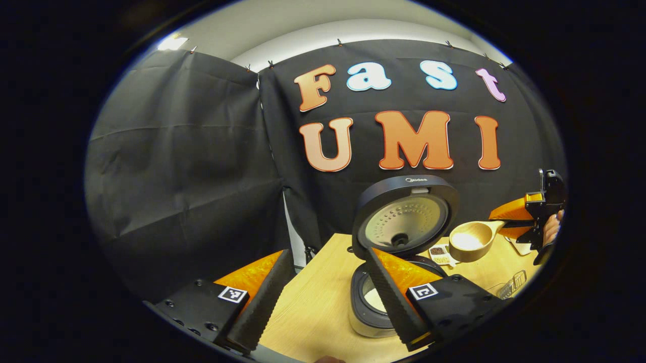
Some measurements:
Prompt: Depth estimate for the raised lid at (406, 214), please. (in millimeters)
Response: 286 mm

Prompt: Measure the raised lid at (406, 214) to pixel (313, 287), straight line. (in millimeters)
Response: 394 mm

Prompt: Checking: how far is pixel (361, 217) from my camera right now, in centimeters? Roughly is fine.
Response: 28 cm

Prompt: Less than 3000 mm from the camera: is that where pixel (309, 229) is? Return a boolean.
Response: true

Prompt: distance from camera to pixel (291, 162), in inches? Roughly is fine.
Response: 41 in

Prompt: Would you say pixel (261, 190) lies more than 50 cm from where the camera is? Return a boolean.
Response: true

